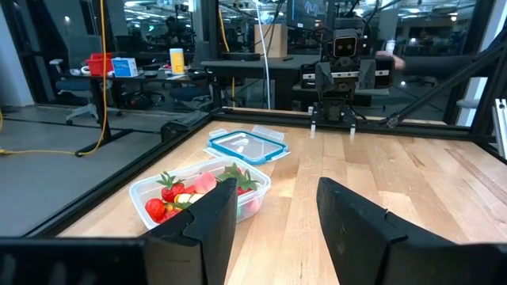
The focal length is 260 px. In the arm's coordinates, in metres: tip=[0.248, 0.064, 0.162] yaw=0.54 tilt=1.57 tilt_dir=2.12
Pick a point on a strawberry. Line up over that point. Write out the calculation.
Strawberry: at (173, 189)
Spot straight below the gripper: below the picture
Offset right in the picture ≈ -0.123 m
Offset up in the picture ≈ 0.210 m
Picture right, in the arm's axes = (cos(yaw), sin(yaw)) = (cos(0.54), sin(0.54)) = (0.858, 0.514)
Picture up, in the arm's axes = (-sin(yaw), cos(yaw)) = (-0.514, 0.858)
Move = offset right × picture right + offset up × picture up = -0.123 × (0.858, 0.514) + 0.210 × (-0.514, 0.858) = (-0.213, 0.117) m
Goal = tip + move = (0.248, 0.064) + (-0.213, 0.117) = (0.035, 0.181) m
Length of the move = √((-0.213)² + 0.117²) = 0.243 m
Lined up already (within 0.02 m)? 0.243 ≥ 0.02, so no
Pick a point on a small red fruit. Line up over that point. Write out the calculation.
Small red fruit: at (155, 209)
Spot straight below the gripper: below the picture
Offset right in the picture ≈ -0.134 m
Offset up in the picture ≈ 0.171 m
Picture right, in the arm's axes = (cos(yaw), sin(yaw)) = (cos(0.54), sin(0.54)) = (0.858, 0.514)
Picture up, in the arm's axes = (-sin(yaw), cos(yaw)) = (-0.514, 0.858)
Move = offset right × picture right + offset up × picture up = -0.134 × (0.858, 0.514) + 0.171 × (-0.514, 0.858) = (-0.203, 0.078) m
Goal = tip + move = (0.248, 0.064) + (-0.203, 0.078) = (0.045, 0.142) m
Length of the move = √((-0.203)² + 0.078²) = 0.217 m
Lined up already (within 0.02 m)? 0.217 ≥ 0.02, so no
